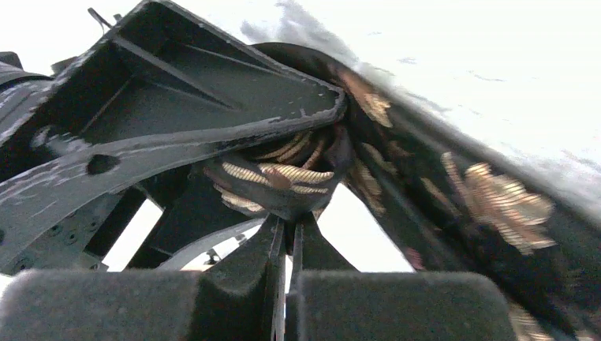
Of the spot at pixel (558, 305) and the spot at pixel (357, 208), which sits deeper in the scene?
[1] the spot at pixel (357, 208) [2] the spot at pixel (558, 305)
1
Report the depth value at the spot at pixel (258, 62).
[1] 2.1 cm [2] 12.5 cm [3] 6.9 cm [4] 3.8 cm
2
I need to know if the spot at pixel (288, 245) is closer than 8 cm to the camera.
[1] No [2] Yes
1
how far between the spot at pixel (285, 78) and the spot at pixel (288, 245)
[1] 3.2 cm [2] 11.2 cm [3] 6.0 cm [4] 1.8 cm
3
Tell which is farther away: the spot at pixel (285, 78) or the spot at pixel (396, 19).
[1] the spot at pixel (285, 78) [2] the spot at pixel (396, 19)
1
